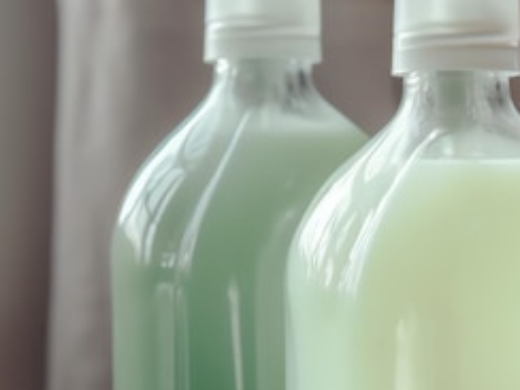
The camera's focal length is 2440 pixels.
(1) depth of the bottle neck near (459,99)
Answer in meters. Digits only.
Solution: 0.729
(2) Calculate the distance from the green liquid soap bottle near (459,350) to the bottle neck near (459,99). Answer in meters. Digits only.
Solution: 0.081
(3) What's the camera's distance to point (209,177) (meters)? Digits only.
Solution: 0.796
